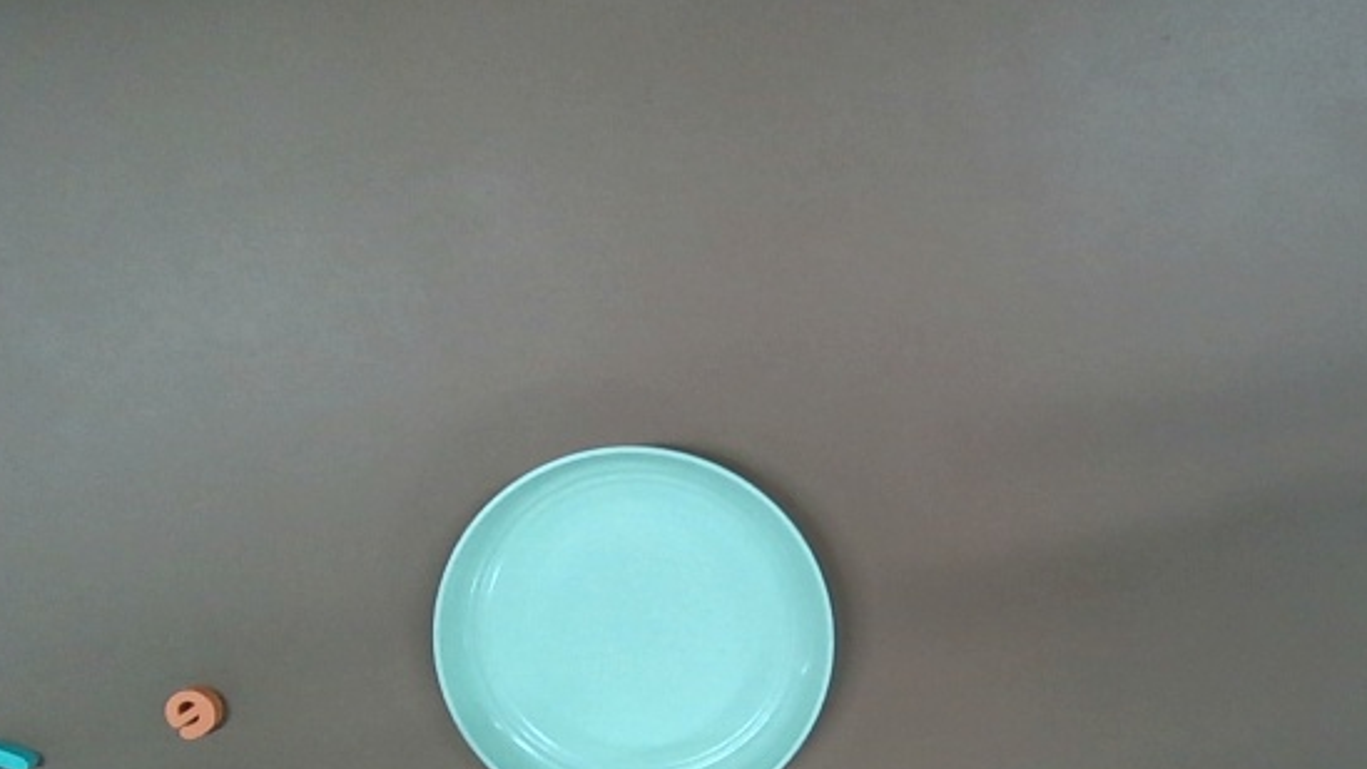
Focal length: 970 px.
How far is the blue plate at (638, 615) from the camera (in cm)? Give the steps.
Physical span ≈ 19.7 cm
Edge pixels: (434, 638), (832, 638)
Span in pixels = 832 - 434 = 398 px
Depth = focal length · physical span / span in pixels = 970 · 19.7 / 398 = 48.0 cm
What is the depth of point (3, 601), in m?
0.49
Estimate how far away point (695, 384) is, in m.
0.48
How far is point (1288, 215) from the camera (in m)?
0.47
